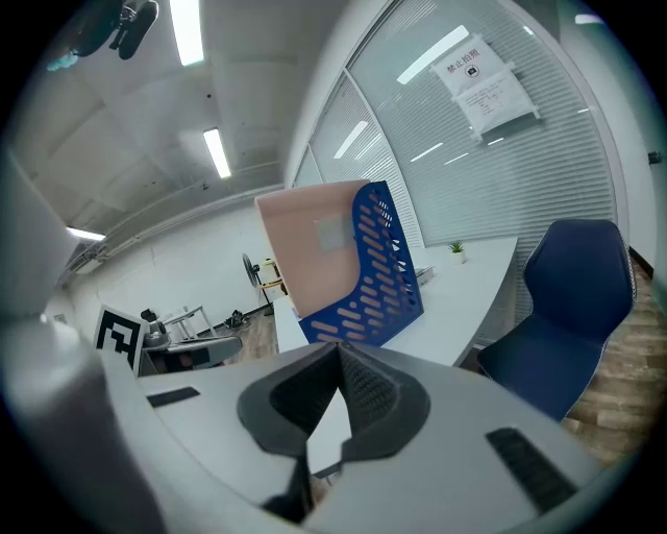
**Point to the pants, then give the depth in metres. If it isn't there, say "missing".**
missing

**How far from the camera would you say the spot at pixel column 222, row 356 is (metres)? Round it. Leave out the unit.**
0.16

